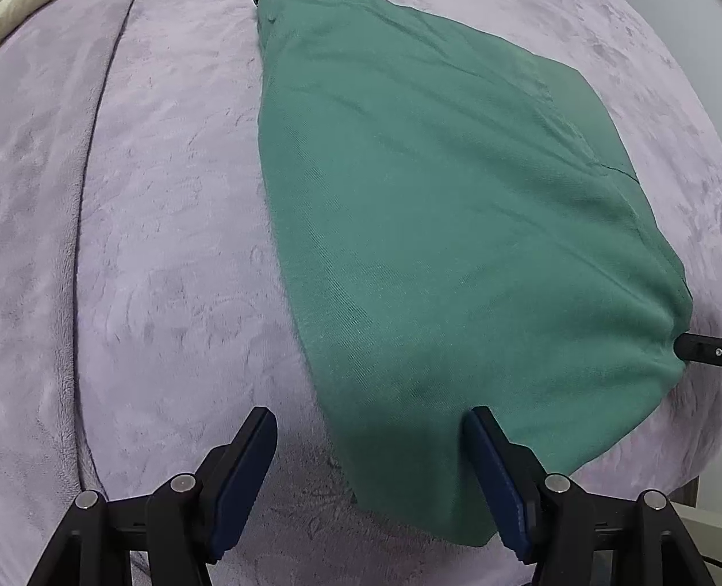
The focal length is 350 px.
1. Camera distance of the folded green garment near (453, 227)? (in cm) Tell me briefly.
It's about 14.1 cm away.
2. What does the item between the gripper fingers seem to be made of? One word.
Fabric
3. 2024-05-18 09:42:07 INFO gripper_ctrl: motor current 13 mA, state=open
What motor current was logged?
13 mA
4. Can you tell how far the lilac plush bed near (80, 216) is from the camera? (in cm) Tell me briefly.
About 17.0 cm.
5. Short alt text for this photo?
Gripper above cloth on a plush surface
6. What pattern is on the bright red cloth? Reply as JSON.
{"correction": "The cloth is green, not red", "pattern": "none, it looks plain"}
